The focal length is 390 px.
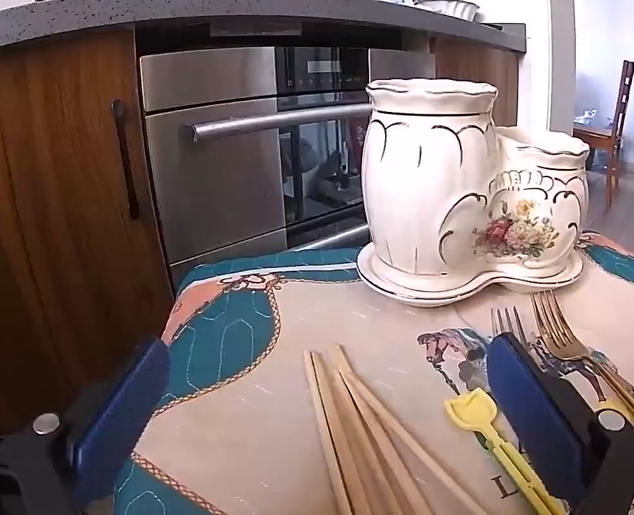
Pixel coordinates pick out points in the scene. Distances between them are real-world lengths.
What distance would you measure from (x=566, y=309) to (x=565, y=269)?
3.6 centimetres

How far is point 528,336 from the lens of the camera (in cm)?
23.3

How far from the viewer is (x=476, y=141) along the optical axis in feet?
0.681

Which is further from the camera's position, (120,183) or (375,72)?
(375,72)

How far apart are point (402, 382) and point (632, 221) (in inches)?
87.65

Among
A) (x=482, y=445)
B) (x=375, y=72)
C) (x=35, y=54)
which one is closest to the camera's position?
(x=482, y=445)

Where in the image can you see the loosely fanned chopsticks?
[374, 464]

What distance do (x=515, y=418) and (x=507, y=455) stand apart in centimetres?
9.1

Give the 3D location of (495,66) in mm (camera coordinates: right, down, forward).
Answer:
(473, -500, 876)

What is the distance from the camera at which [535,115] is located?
967 millimetres

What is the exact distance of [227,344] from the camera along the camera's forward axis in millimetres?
241

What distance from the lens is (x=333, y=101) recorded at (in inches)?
23.96

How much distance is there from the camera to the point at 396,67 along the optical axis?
2.187 feet

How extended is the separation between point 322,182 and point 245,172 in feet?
0.487

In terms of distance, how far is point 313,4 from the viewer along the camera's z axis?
0.488m

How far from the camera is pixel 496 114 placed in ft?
3.088

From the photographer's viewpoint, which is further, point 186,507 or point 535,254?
point 535,254

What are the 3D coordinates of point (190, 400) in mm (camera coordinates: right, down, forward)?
(-69, 78, 197)
